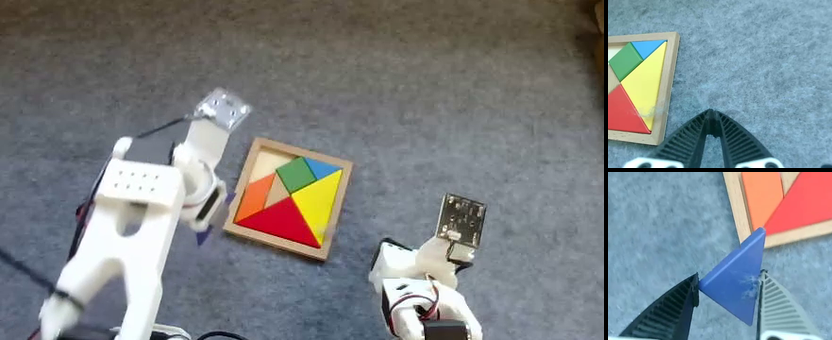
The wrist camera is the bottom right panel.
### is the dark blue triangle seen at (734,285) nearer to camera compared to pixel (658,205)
yes

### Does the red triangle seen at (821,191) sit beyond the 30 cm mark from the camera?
no

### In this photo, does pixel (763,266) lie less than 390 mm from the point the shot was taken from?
yes

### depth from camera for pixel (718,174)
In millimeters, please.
Maybe 151 mm.

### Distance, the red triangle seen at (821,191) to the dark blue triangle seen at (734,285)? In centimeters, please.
About 8.9 cm, straight-line.

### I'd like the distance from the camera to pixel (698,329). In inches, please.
Looks like 7.7 in.

